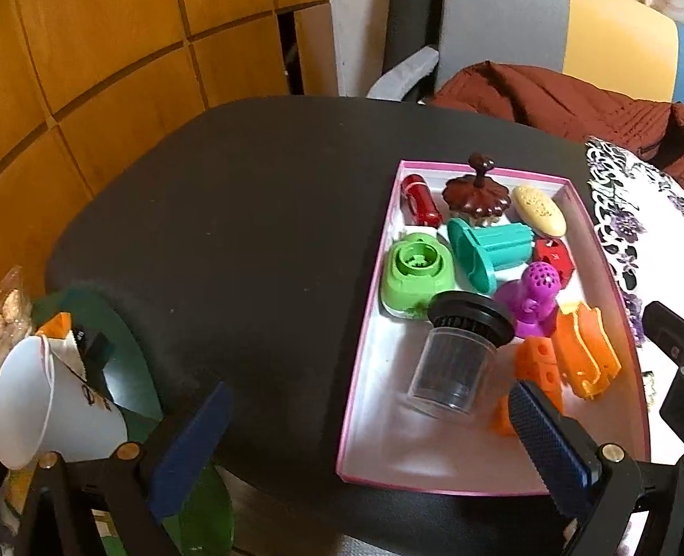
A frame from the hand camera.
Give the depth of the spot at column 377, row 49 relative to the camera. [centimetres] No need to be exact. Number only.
115
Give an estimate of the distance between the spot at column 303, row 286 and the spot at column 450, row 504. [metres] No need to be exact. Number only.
0.20
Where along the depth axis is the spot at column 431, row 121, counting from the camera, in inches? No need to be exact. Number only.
18
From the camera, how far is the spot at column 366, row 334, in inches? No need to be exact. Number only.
8
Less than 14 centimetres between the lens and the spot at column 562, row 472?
yes
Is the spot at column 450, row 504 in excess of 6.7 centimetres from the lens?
yes
